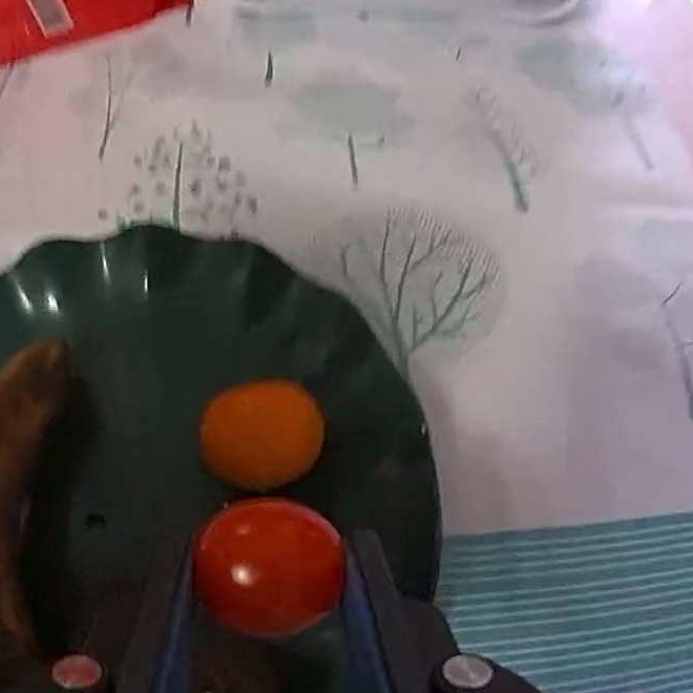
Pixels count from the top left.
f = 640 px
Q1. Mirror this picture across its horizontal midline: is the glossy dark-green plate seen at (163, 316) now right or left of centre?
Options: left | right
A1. left

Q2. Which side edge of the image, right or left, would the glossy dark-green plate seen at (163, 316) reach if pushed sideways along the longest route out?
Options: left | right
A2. right

